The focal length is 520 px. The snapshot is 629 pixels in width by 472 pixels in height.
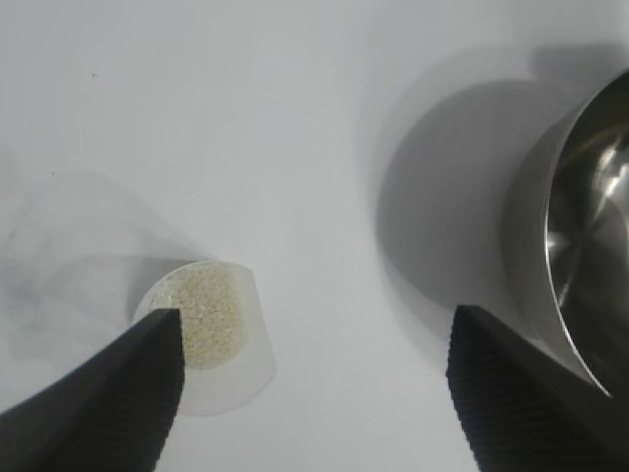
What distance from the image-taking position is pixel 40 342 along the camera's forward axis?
0.30m

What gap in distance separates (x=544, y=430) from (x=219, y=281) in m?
0.25

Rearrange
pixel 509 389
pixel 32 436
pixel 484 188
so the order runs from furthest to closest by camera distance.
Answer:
pixel 484 188 → pixel 509 389 → pixel 32 436

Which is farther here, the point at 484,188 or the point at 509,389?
the point at 484,188

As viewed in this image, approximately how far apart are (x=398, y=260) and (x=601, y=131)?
6.61 inches

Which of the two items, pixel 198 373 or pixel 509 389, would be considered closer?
pixel 509 389

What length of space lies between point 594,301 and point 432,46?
0.22 m

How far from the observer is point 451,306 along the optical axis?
367 millimetres

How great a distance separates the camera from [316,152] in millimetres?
345

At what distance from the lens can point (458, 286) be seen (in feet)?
1.21

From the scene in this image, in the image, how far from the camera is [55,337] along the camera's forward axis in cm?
30.4

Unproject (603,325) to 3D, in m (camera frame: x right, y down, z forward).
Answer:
(0.206, 0.063, 0.370)

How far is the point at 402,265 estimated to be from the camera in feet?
1.18

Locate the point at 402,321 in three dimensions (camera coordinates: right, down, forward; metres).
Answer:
(0.060, 0.059, 0.358)

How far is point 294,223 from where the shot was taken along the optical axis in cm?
34.1

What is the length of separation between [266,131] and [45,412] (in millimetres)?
276

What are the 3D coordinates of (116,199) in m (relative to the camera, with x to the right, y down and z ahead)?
(-0.119, -0.022, 0.313)

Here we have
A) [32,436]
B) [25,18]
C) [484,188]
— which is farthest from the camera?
[484,188]

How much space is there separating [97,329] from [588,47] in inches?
16.00

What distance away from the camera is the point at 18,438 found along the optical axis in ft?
0.23

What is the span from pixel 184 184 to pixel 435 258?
177 millimetres

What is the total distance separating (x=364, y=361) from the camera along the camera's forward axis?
351 mm

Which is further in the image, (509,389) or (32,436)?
(509,389)
